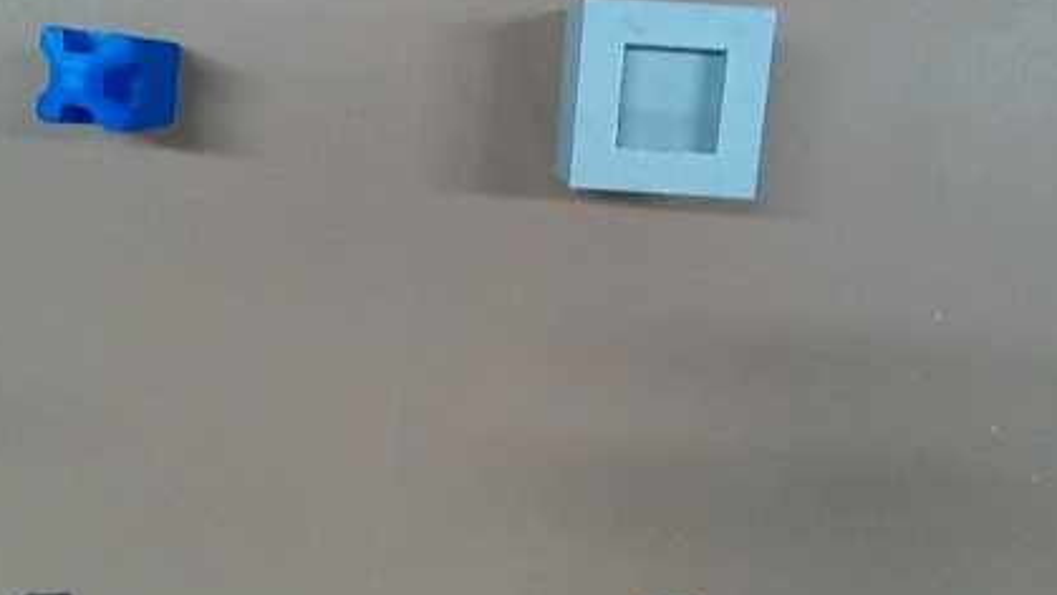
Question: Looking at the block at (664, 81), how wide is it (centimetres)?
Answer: Approx. 9.5 centimetres.

